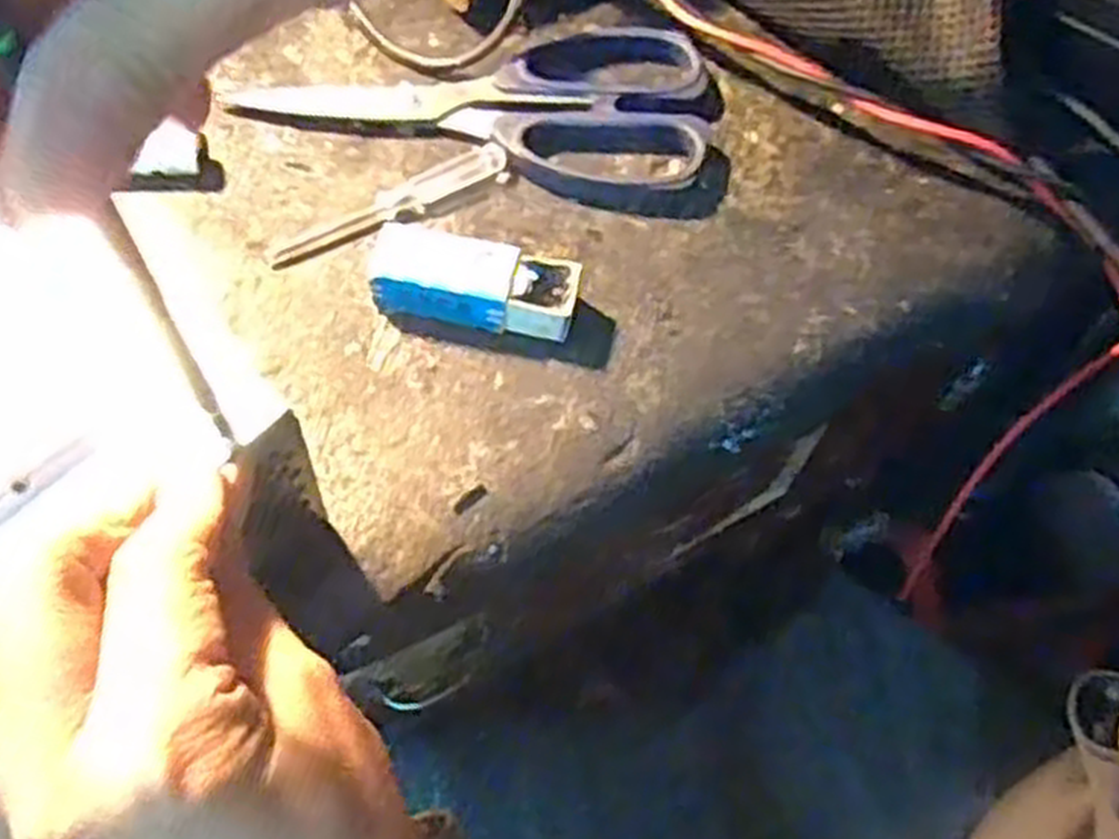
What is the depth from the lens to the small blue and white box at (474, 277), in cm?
35.3
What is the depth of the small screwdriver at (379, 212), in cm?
37.7
